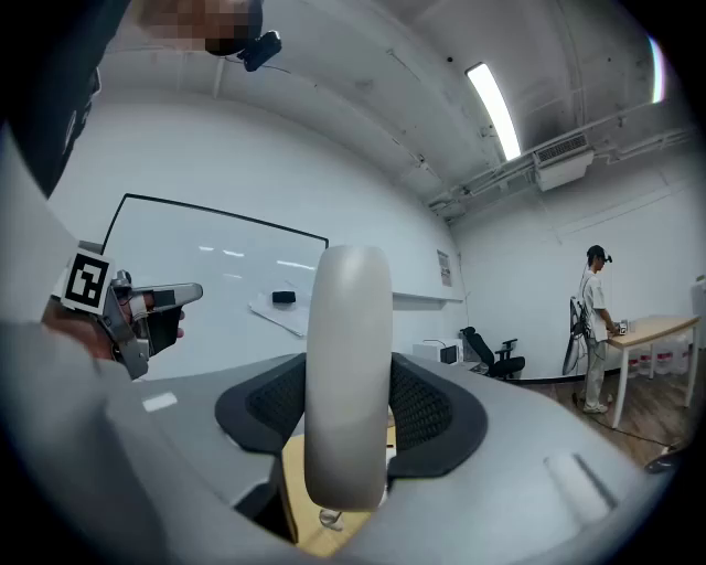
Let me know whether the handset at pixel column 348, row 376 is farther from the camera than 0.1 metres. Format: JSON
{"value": false}
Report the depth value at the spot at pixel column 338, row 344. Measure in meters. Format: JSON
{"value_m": 0.08}
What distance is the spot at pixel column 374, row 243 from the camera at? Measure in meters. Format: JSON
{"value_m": 1.56}
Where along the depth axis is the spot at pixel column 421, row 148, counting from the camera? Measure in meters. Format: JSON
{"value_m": 1.87}
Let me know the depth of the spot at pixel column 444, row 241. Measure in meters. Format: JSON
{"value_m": 2.70}
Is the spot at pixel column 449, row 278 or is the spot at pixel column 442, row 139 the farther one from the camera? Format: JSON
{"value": "spot at pixel column 449, row 278"}
